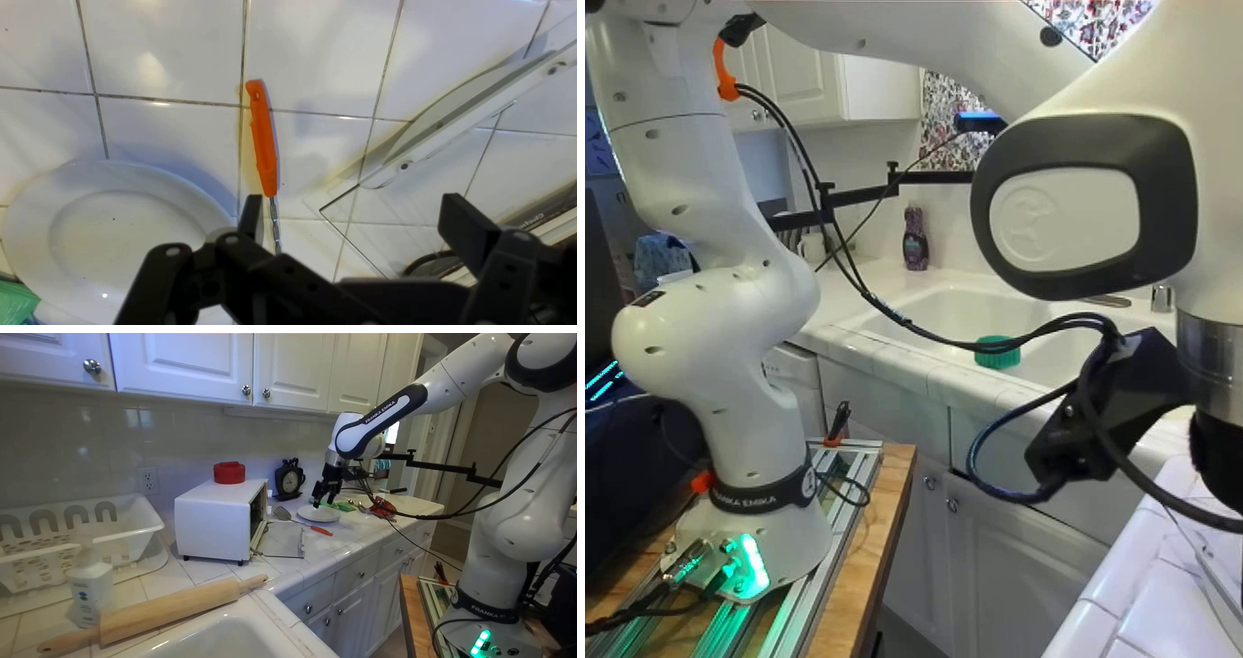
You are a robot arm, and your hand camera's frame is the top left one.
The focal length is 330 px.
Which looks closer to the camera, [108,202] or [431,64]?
[431,64]

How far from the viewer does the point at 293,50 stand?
245 mm

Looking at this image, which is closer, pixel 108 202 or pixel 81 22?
pixel 81 22

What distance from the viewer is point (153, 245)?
31.9cm

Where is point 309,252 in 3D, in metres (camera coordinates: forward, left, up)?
(0.346, -0.019, -0.091)

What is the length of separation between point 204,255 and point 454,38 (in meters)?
0.240

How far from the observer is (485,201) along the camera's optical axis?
329 mm

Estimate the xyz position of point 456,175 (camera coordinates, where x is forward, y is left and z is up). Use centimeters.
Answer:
(31.1, -15.5, -1.0)

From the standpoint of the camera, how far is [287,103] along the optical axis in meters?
0.264

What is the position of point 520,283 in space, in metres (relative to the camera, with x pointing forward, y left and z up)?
(0.085, -0.059, -0.031)

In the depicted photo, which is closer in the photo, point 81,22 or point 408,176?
point 81,22

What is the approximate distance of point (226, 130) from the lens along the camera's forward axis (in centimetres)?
27.3

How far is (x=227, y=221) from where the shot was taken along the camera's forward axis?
31.4 cm

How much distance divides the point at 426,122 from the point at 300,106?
102mm

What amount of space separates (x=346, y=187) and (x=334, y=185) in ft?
0.038

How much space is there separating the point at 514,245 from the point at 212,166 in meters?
0.231

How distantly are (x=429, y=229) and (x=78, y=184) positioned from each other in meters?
0.331

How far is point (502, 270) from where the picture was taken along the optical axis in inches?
3.55

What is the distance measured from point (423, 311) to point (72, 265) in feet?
1.152

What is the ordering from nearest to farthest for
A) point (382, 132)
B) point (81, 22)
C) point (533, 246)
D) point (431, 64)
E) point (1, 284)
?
point (533, 246), point (81, 22), point (431, 64), point (382, 132), point (1, 284)

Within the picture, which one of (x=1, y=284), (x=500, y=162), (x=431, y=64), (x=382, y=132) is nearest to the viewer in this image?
(x=431, y=64)

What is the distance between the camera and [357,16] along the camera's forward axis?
236 mm

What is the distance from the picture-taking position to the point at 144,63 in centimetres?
24.3
